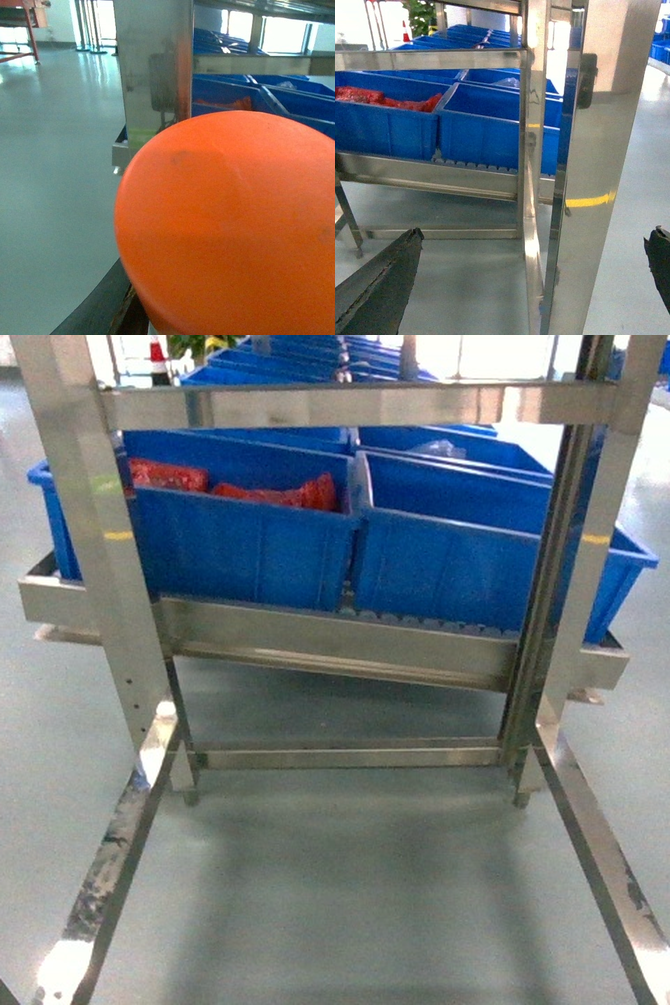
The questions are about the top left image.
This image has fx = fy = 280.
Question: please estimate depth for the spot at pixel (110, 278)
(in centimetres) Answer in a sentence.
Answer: From the lens, the spot at pixel (110, 278) is about 7.5 centimetres away.

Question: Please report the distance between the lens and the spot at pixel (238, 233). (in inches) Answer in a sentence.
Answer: The spot at pixel (238, 233) is at a depth of 2.5 inches.

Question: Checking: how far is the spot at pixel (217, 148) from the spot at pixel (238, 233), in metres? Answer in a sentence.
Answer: The spot at pixel (217, 148) and the spot at pixel (238, 233) sit about 0.025 metres from each other.

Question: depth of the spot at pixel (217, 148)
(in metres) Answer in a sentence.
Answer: Relative to the camera, the spot at pixel (217, 148) sits at a depth of 0.078 metres.

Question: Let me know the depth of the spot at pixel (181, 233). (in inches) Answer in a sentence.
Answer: The estimated depth of the spot at pixel (181, 233) from the camera is 2.5 inches.

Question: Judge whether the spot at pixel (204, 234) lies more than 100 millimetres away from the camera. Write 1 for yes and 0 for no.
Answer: 0

